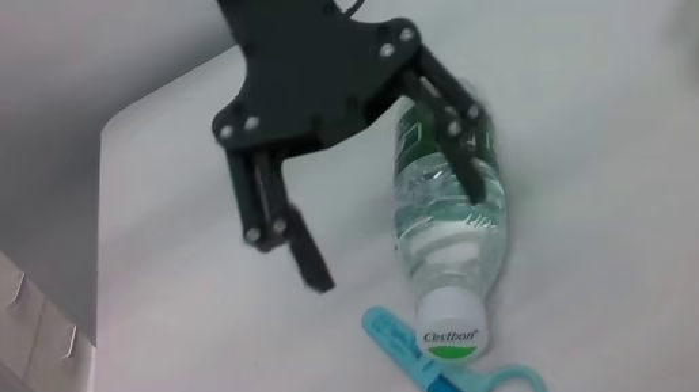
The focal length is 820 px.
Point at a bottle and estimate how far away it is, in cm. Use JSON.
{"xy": [451, 239], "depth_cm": 38.5}
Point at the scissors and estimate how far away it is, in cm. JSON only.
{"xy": [444, 381], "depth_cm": 37.4}
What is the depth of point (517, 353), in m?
0.379
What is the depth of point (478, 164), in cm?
42.4
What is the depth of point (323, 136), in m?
0.332
